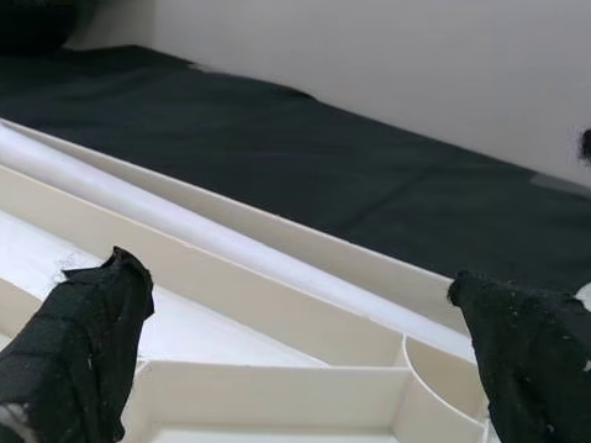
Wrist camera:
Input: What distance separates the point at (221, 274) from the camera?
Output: approximately 23.4 centimeters
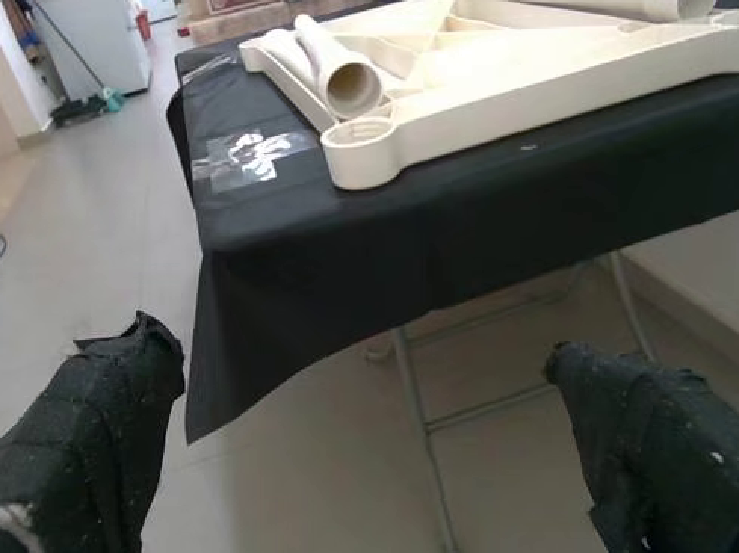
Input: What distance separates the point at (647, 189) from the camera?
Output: approximately 48.3 centimeters
